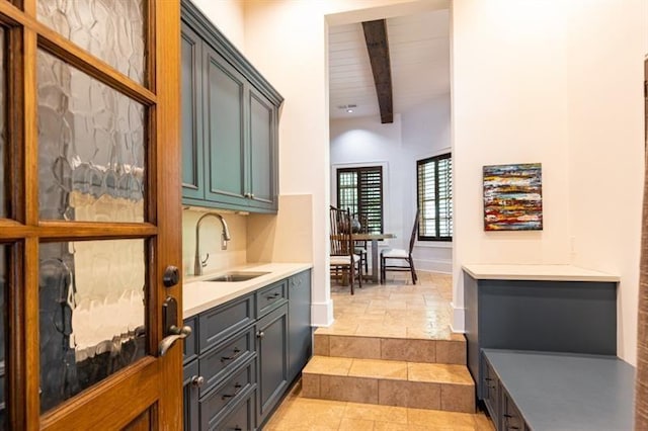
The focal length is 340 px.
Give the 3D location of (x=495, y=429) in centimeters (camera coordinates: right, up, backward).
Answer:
(101, -126, -199)

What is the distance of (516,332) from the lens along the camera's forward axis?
2.16m

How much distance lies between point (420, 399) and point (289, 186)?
1.97m

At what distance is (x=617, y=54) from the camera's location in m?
1.99

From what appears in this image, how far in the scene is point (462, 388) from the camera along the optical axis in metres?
2.29

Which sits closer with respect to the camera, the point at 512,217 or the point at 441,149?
the point at 512,217

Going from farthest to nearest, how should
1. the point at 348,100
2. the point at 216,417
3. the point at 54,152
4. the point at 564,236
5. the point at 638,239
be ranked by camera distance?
the point at 348,100, the point at 564,236, the point at 638,239, the point at 216,417, the point at 54,152

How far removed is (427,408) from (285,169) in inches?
86.6

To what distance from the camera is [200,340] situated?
143 cm

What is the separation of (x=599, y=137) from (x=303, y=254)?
7.54 ft

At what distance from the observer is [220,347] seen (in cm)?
158

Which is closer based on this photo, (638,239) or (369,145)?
(638,239)

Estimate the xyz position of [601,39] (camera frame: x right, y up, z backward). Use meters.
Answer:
(1.77, 1.12, -2.15)

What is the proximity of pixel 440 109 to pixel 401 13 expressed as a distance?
3.28 metres

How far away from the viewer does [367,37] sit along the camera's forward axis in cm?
378

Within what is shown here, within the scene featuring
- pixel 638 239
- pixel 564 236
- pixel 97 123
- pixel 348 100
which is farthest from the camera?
pixel 348 100

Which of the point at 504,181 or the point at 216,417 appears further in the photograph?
the point at 504,181

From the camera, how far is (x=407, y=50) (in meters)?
4.28

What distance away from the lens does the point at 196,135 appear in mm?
1887

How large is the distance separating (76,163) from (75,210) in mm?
109

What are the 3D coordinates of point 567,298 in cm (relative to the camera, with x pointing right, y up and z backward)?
(152, -52, -210)

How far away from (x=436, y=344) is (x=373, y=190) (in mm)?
4446

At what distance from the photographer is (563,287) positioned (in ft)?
6.94
